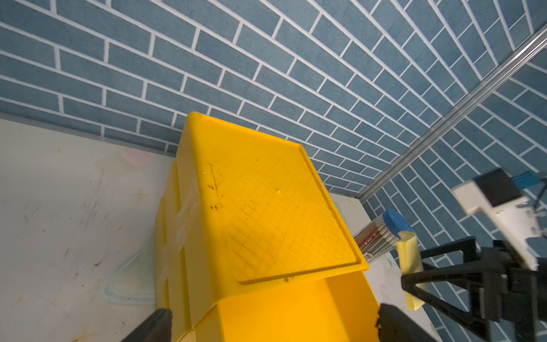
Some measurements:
From where the picture was taken, point (x=379, y=120) is about 659 mm away.
distance from point (x=379, y=120) to point (x=207, y=165) is roughly 602 mm
Depth comparison of point (x=359, y=167) and point (x=207, y=165): the farther is point (x=359, y=167).
